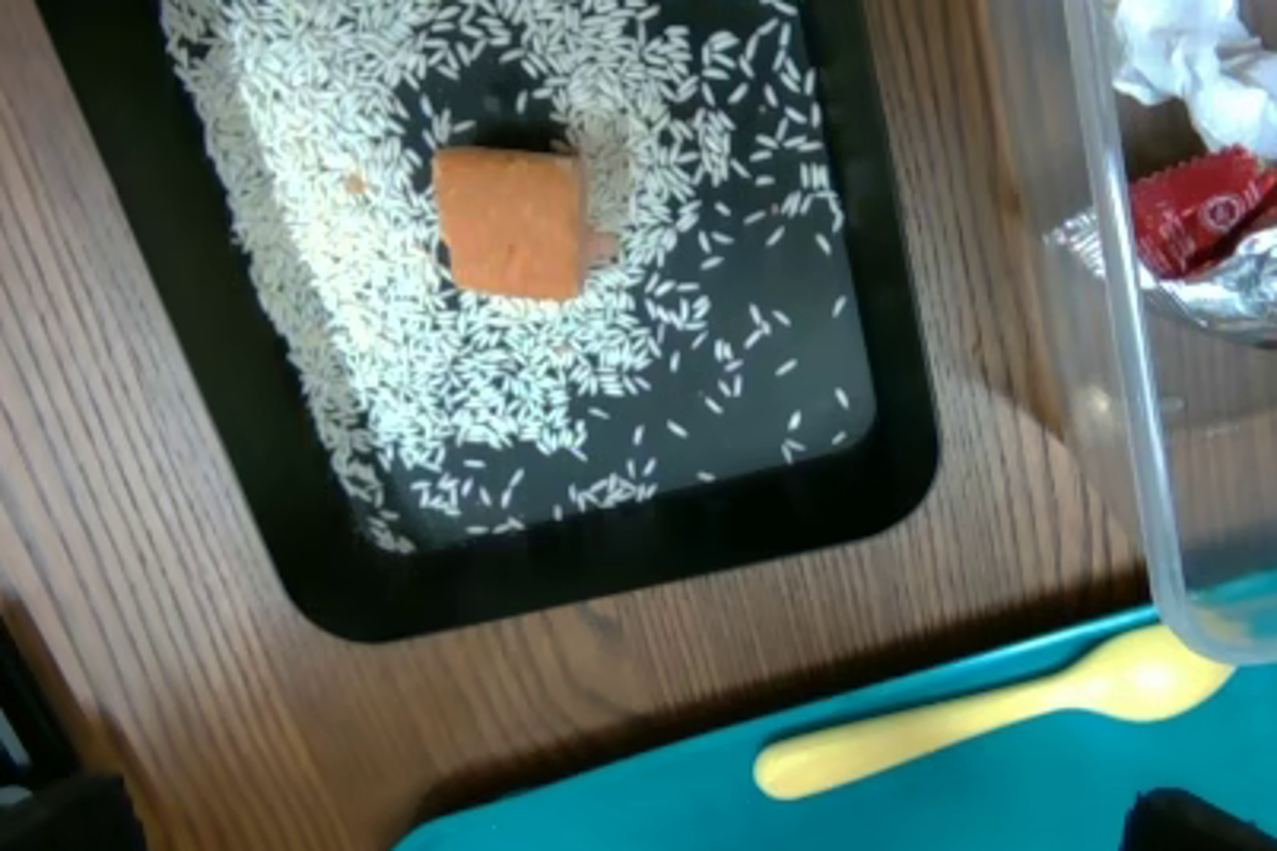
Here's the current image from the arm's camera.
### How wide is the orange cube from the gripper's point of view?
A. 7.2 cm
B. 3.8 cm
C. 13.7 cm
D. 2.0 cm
B.

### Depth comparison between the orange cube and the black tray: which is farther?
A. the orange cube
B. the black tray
B.

